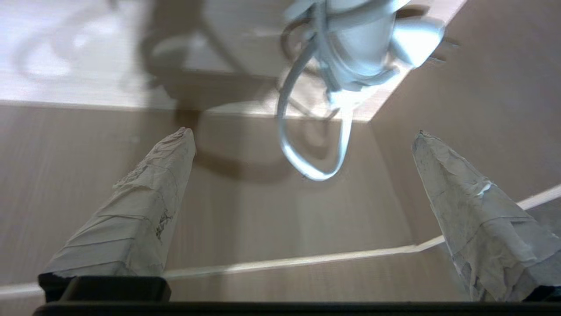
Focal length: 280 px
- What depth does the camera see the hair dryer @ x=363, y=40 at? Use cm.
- 13.9 cm.
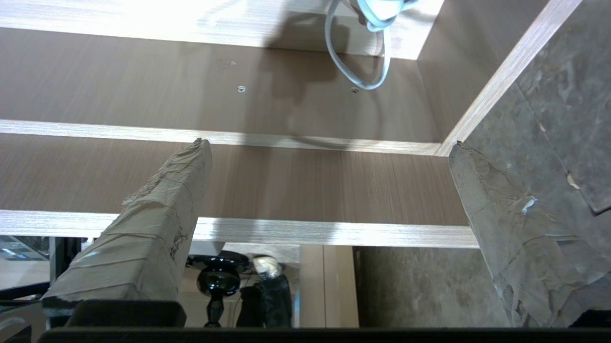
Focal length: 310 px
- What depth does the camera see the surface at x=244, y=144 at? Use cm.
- 27.1 cm.
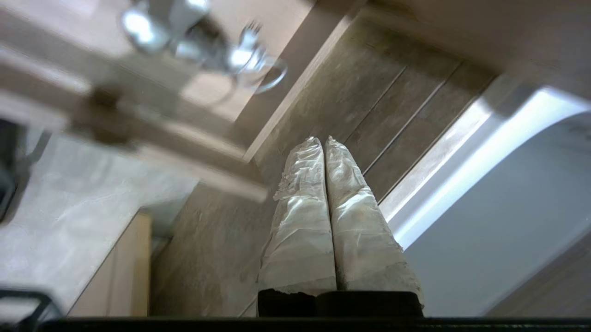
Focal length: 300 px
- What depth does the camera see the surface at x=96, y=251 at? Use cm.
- 99.6 cm.
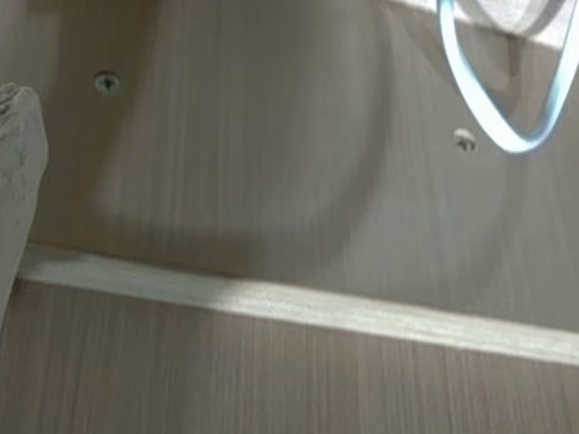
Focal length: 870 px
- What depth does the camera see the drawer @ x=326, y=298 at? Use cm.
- 22.8 cm.
